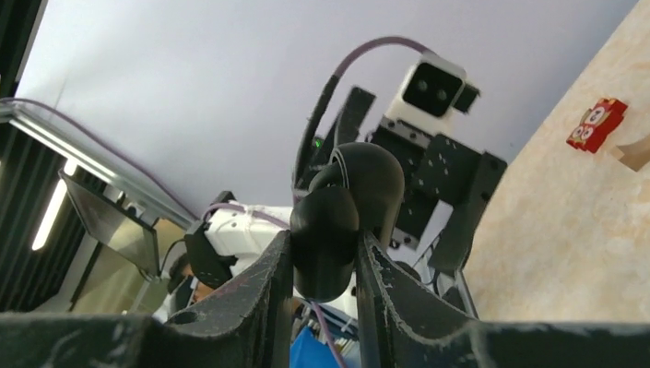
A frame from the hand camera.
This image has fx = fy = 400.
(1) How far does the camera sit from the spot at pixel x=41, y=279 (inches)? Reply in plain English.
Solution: In camera coordinates, the spot at pixel x=41, y=279 has a depth of 155.7 inches.
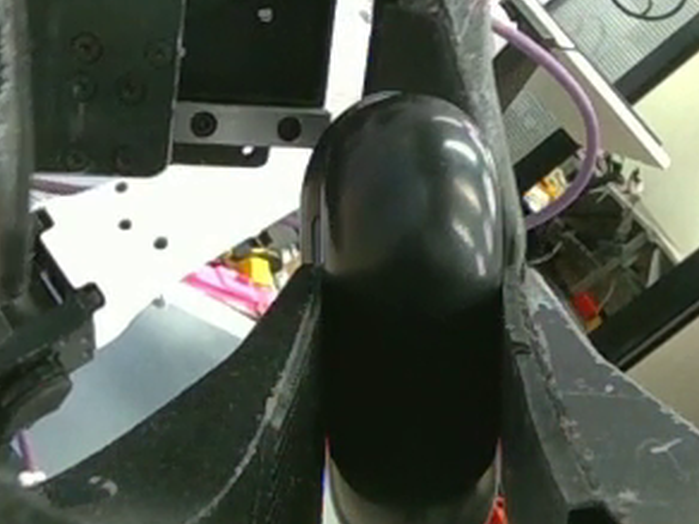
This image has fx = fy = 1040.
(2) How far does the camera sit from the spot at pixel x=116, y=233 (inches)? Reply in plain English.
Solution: In camera coordinates, the spot at pixel x=116, y=233 has a depth of 19.9 inches.
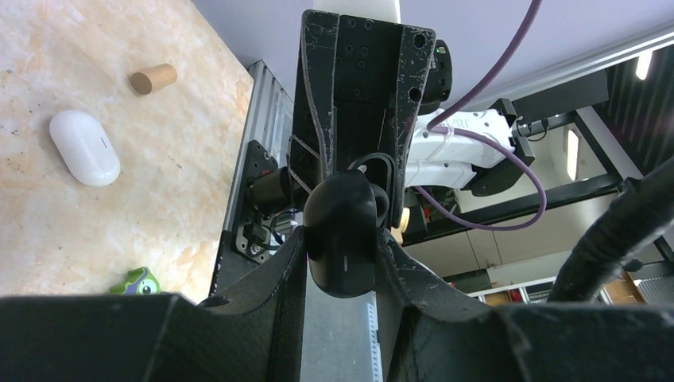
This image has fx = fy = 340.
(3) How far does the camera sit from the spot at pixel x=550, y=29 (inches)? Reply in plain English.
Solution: In camera coordinates, the spot at pixel x=550, y=29 has a depth of 24.9 inches.
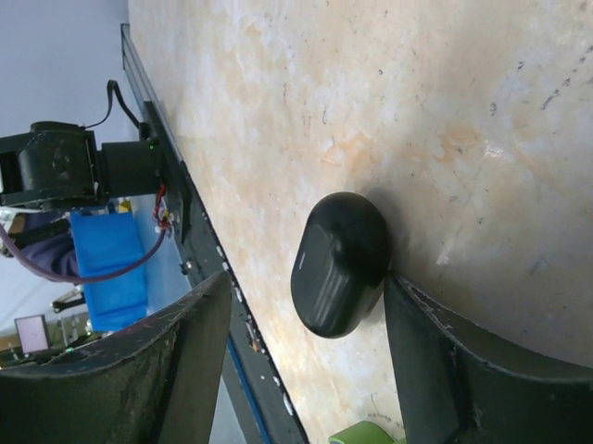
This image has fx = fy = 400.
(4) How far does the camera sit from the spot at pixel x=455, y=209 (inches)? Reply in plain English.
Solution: In camera coordinates, the spot at pixel x=455, y=209 has a depth of 4.6 inches.
